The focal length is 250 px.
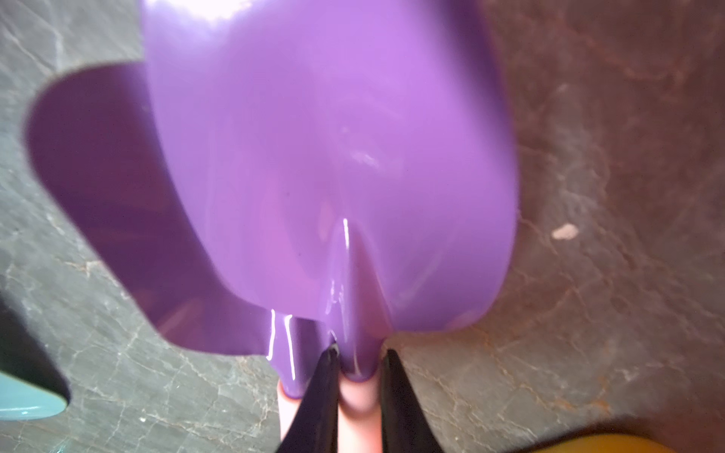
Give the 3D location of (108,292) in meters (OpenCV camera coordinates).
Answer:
(-0.093, 0.025, 0.095)

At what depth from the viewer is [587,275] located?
8.8cm

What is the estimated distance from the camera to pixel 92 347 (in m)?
0.107

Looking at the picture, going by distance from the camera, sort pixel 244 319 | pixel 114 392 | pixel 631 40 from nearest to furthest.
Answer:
pixel 631 40 → pixel 244 319 → pixel 114 392

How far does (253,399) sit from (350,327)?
0.244 ft

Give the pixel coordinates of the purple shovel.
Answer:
(321, 164)

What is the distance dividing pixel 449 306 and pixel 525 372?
51 millimetres

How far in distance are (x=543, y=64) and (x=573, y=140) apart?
22mm

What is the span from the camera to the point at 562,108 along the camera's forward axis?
0.221 ft

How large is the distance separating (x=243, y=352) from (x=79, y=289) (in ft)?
0.208

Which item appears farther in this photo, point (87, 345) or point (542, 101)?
point (87, 345)

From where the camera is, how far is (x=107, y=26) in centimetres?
6.2

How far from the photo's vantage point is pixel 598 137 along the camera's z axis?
2.76 inches

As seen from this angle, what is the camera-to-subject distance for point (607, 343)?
0.332ft

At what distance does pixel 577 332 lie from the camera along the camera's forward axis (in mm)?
99

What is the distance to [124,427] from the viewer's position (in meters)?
0.131

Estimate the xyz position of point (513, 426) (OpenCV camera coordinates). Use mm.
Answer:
(76, 93, 124)

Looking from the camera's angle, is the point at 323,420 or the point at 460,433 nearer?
the point at 323,420
